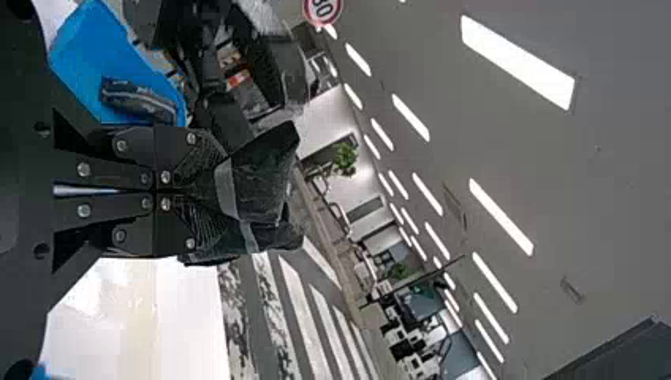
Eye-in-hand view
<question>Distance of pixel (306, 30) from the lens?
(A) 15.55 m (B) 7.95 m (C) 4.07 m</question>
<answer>B</answer>
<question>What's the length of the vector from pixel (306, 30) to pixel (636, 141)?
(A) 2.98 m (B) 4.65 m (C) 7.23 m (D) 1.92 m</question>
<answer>C</answer>
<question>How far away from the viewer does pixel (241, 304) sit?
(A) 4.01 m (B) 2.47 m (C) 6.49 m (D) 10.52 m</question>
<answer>B</answer>
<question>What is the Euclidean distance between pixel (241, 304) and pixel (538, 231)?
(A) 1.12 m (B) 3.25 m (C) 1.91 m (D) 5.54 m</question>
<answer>B</answer>
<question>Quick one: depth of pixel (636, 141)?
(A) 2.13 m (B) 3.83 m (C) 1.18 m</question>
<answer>A</answer>
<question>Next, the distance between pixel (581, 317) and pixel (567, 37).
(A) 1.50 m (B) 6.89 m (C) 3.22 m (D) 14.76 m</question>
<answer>C</answer>
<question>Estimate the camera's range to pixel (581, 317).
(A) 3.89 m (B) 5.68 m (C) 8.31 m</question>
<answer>A</answer>
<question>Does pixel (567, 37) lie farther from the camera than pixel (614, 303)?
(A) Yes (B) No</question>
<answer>B</answer>
